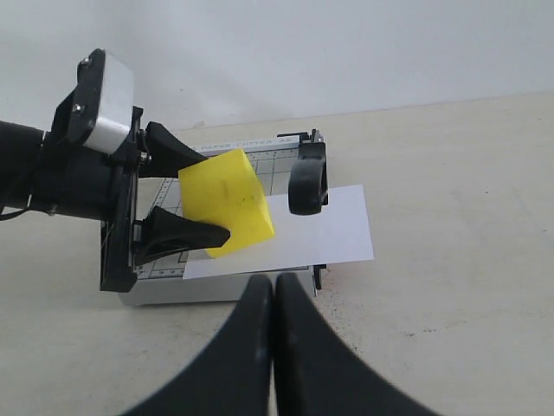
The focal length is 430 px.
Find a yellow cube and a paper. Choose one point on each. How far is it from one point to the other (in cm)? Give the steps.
Yellow cube: at (222, 190), depth ≈ 35.0 cm
Paper: at (333, 236), depth ≈ 37.4 cm
Gap in the image plane ≈ 10.3 cm
Depth gap = 37.4 - 35.0 = 2.4 cm
Straight-line distance = √(gap in the image plane² + depth gap²) = √(10.3² + 2.4²) = 10.6 cm
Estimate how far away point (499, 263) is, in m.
0.376
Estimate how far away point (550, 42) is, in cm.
56.7
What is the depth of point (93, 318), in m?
0.397
